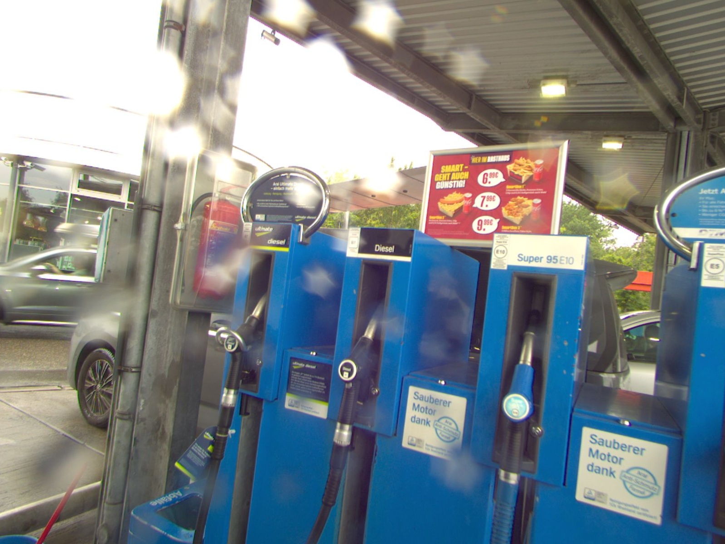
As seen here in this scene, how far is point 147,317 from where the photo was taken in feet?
11.6

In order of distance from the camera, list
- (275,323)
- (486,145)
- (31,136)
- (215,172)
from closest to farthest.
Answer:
(486,145) < (215,172) < (275,323) < (31,136)

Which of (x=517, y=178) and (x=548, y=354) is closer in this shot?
(x=517, y=178)

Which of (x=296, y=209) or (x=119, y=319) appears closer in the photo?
(x=296, y=209)

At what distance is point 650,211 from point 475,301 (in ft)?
49.8

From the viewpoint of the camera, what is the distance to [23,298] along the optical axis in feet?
22.6

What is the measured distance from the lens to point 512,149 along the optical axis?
1.24m

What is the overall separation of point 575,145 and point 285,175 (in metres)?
0.83

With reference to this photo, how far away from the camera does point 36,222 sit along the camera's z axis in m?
16.8

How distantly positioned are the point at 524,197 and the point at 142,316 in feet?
10.7

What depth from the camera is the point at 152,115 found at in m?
2.07

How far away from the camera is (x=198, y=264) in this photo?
1.74 meters

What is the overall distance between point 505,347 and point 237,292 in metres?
1.37

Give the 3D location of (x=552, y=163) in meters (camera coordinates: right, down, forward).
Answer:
(0.56, -0.31, 1.34)

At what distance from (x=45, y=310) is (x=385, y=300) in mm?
7369

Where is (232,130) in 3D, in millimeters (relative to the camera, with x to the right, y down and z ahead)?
(-575, -597, 1970)

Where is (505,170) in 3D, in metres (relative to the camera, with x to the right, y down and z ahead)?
(0.40, -0.27, 1.26)

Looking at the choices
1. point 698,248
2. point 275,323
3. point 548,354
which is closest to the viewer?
point 548,354

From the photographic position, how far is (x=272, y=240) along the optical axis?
1.39 metres

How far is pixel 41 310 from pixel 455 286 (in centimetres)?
793

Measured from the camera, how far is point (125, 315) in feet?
12.3

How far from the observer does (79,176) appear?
42.6 feet

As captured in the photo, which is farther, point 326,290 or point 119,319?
point 119,319
